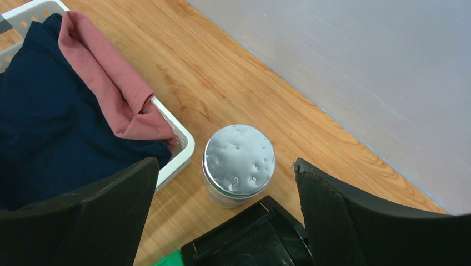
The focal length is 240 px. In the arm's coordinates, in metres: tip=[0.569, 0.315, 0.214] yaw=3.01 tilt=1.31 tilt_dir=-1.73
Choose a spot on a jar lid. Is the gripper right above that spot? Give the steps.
Jar lid: pixel (239, 163)
Going straight down, the gripper lands at: (220, 176)
Offset right in the image ≈ 0.014 m
Offset up in the image ≈ 0.010 m
Image right, in the arm's axes = (cos(yaw), sin(yaw)) = (cos(3.01), sin(3.01)) = (-0.991, 0.131)
Image up, in the arm's axes = (-sin(yaw), cos(yaw)) = (-0.131, -0.991)
Move = offset right · image right + offset up · image up = 0.014 · (-0.991, 0.131) + 0.010 · (-0.131, -0.991) = (-0.015, -0.008) m
New position = tip + move = (0.569, 0.315) + (-0.015, -0.008) = (0.554, 0.307) m
Distance to move = √((-0.015)² + (-0.008)²) = 0.017 m
Lined up (within 0.02 m)? 0.017 < 0.02, so yes
